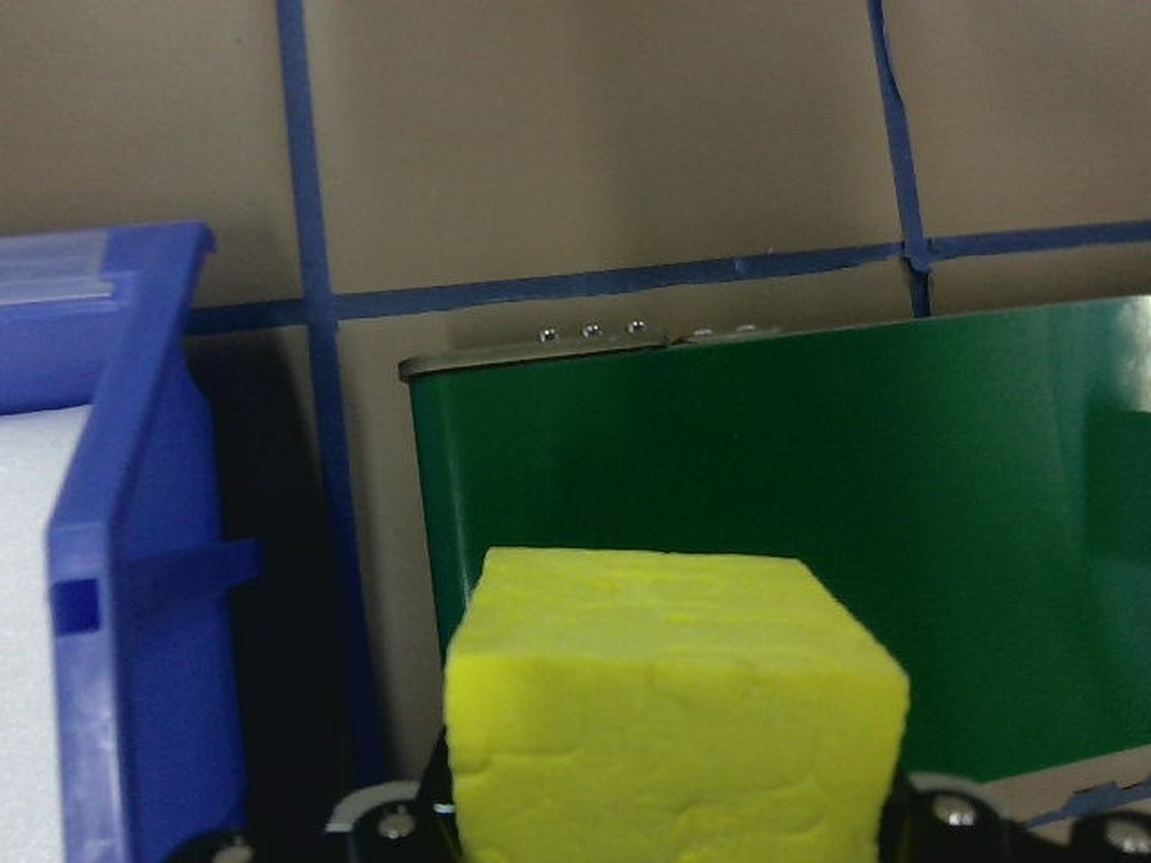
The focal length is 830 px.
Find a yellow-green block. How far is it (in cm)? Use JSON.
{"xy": [653, 709], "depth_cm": 11.1}
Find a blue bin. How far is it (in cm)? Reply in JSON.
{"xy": [94, 301], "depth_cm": 23.1}
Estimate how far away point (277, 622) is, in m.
0.298
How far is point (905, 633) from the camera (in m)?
0.259
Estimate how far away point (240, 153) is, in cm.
31.0
